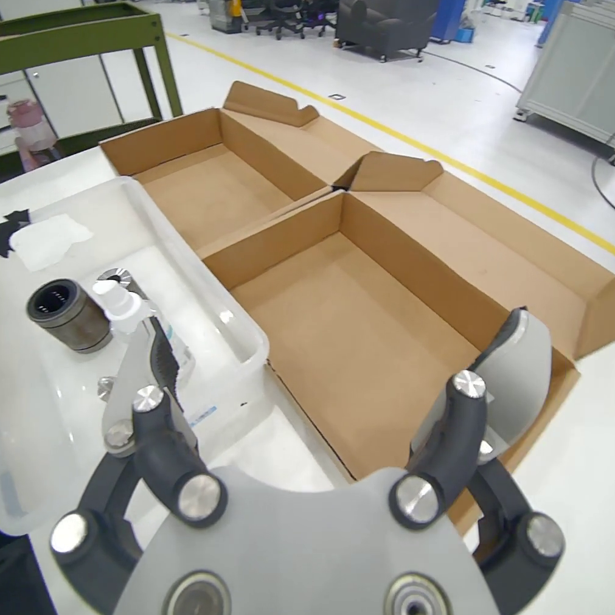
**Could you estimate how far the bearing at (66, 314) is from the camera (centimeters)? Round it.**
27 cm

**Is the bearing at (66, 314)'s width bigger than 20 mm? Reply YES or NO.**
YES

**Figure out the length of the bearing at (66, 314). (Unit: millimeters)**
83 mm

